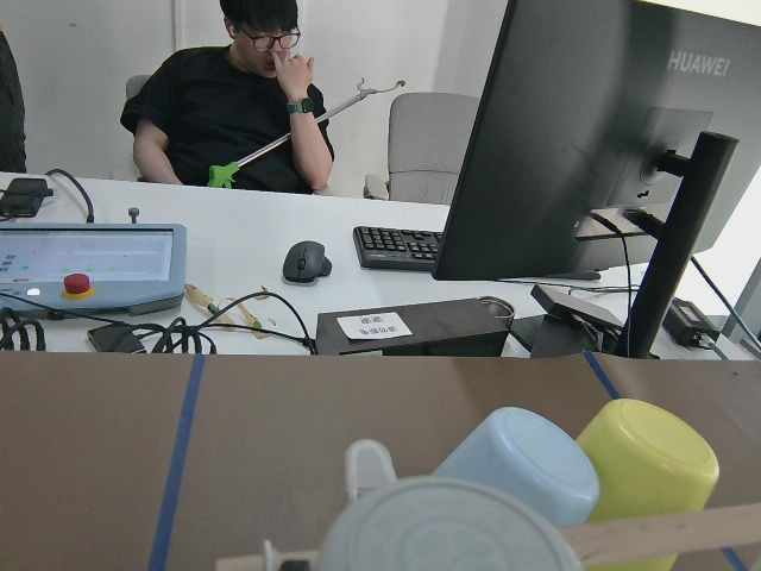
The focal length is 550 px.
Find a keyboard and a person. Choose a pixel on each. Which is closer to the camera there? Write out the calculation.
Keyboard: pixel (400, 248), depth ~ 96.9 cm
Person: pixel (227, 118), depth ~ 147.2 cm
Compare the depths: 96.9 < 147.2
Closer: keyboard
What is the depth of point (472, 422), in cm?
48.1
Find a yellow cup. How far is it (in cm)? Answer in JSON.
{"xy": [648, 458], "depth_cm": 24.5}
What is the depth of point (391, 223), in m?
1.10
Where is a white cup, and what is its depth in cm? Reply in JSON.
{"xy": [440, 524], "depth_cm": 16.9}
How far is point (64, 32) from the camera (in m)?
1.98
